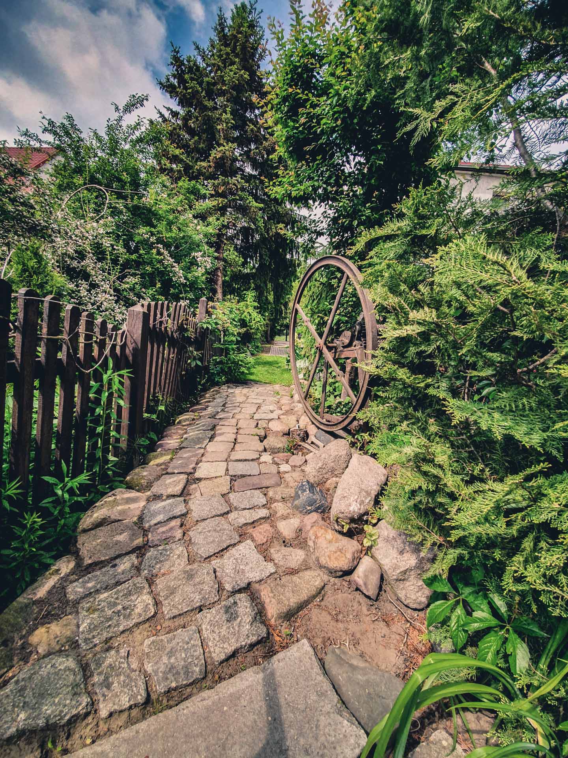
the wheel spoke at 326,333 - width: 0.1 feet
the pile of stone at 351,513 camera depth: 5.1 feet
the fence picket at 24,386 max extent: 2.7 feet
the weathered wood fence post at 135,374_width: 0.4 feet
the iron machine part at 336,346 length estimate: 3.8 feet
depth reading for the wheel spoke at 326,333: 7.8 feet
